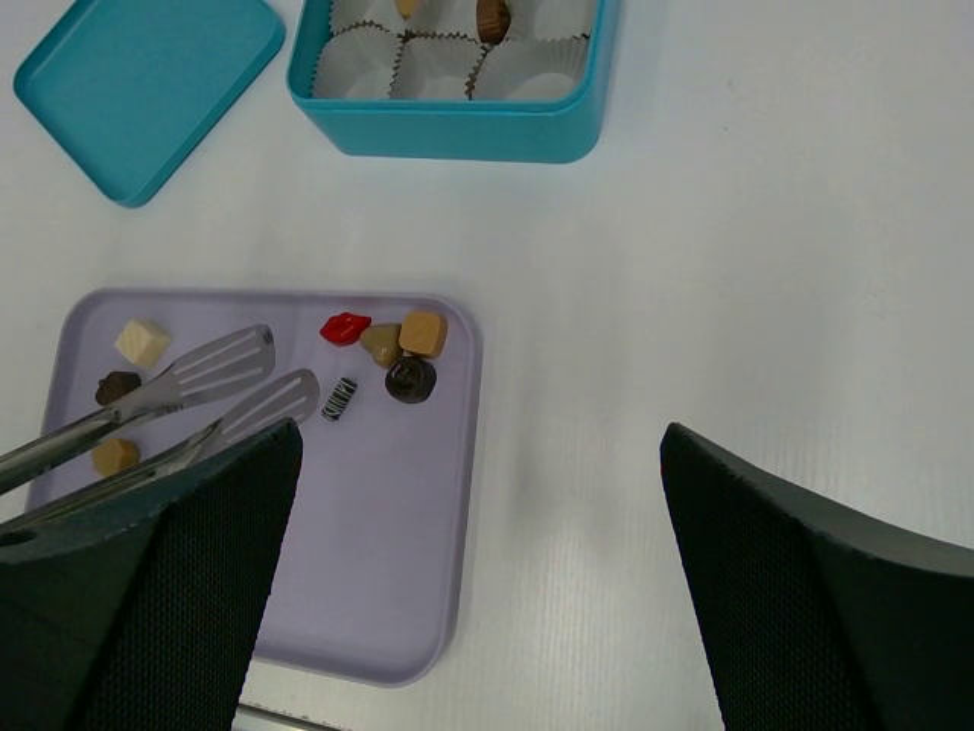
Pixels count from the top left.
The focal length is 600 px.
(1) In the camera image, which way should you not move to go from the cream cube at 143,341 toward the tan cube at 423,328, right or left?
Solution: left
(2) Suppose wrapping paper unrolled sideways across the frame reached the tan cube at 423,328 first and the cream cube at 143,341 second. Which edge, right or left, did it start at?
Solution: right
